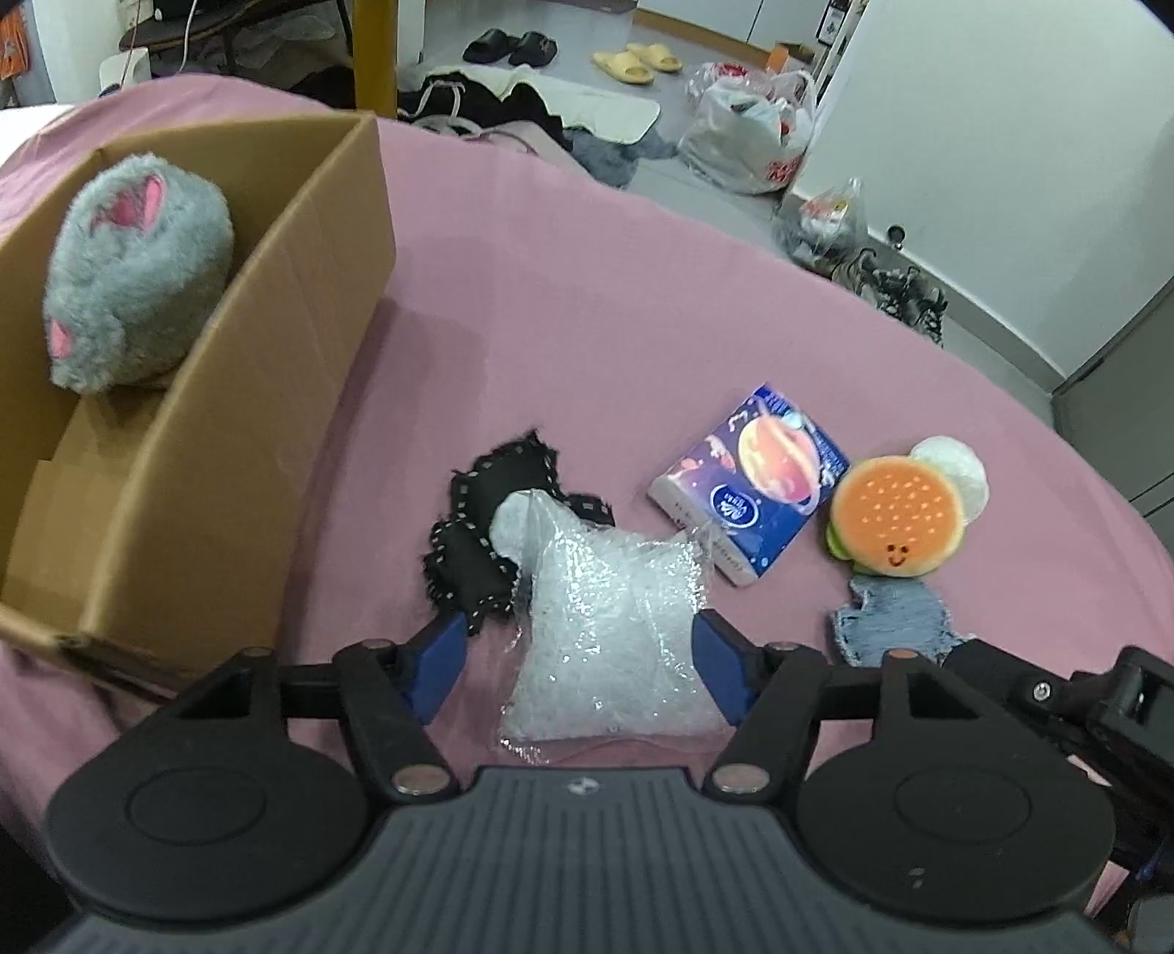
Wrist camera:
If you use the white plastic bag seen at <748, 137> as a reference, is the cardboard box seen at <152, 511> on the left or the right in the photo?
a) left
b) right
Answer:
a
Imagine sliding the cardboard box seen at <152, 511> to where the tissue pack seen at <756, 478> is: how far left/right, up/down and forward/back does it go, by the camera's axes?
a) right by 14.4 cm, up by 0.8 cm and forward by 11.5 cm
b) left by 14.4 cm, up by 0.8 cm and forward by 11.5 cm
Answer:
a
Locate the grey plush toy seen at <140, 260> first; is the tissue pack on its left or right side in the image?
a) left
b) right
Answer:
b
In the image, to move the burger-shaped plush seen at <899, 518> to the grey plush toy, is the direction down or up?
a) up
b) down
Answer:
a
Compared with the burger-shaped plush, is the grey plush toy further right or left in the photo?
a) right
b) left
Answer:
b
